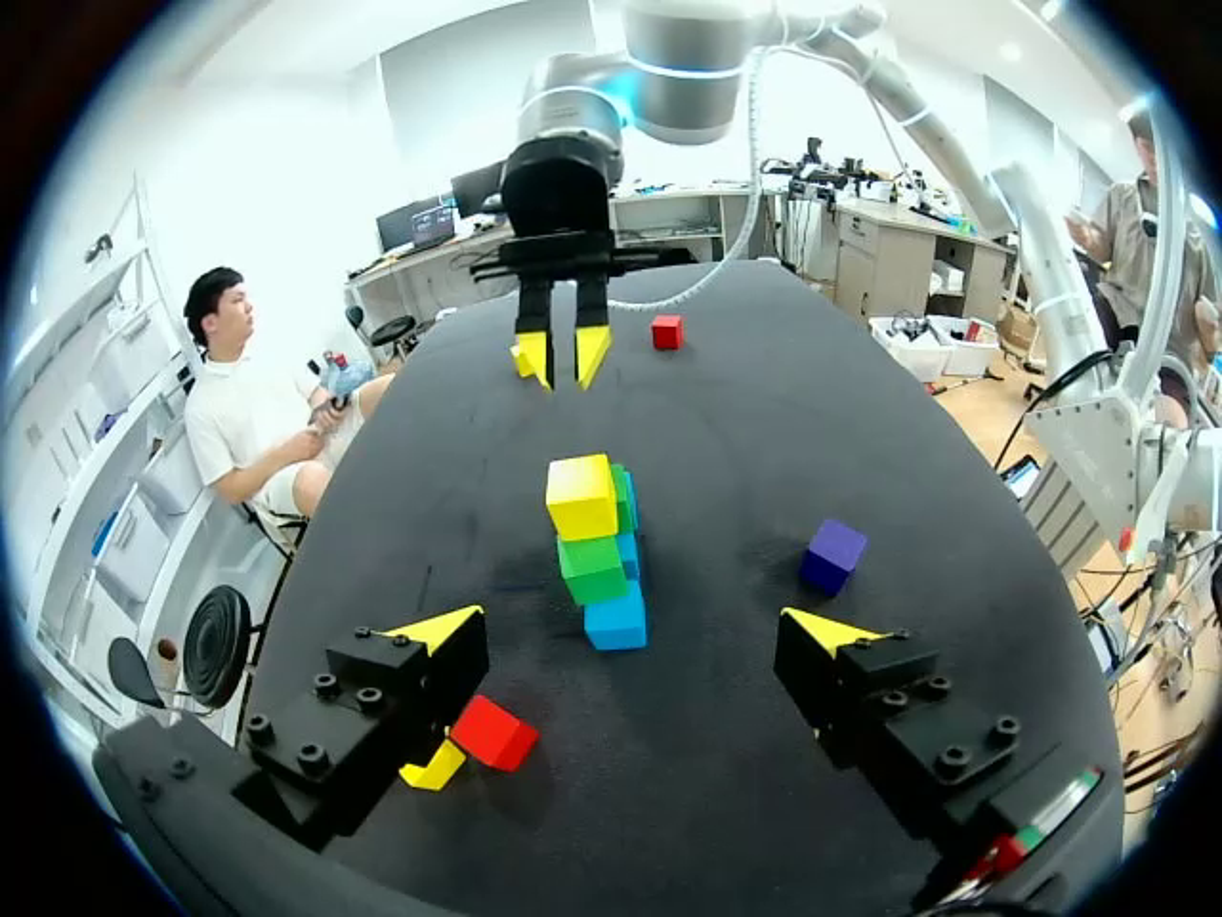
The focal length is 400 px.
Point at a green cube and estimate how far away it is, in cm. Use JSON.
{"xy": [592, 568], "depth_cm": 19.3}
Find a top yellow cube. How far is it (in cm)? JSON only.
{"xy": [579, 482], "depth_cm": 19.6}
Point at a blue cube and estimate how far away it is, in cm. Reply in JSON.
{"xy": [613, 621], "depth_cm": 20.2}
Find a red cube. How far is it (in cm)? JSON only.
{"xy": [489, 734], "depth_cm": 16.1}
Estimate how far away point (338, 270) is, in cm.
194.1
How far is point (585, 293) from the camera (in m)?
0.248
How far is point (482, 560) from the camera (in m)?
0.278
